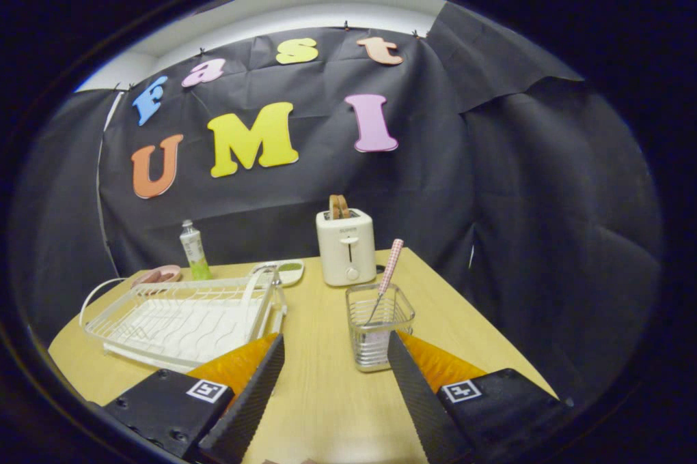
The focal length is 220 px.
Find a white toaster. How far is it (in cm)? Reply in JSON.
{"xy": [347, 244], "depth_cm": 46.8}
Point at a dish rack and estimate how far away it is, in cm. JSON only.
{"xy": [177, 323], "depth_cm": 33.3}
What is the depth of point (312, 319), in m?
0.39
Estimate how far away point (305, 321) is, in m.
0.39
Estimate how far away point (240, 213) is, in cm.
73.4
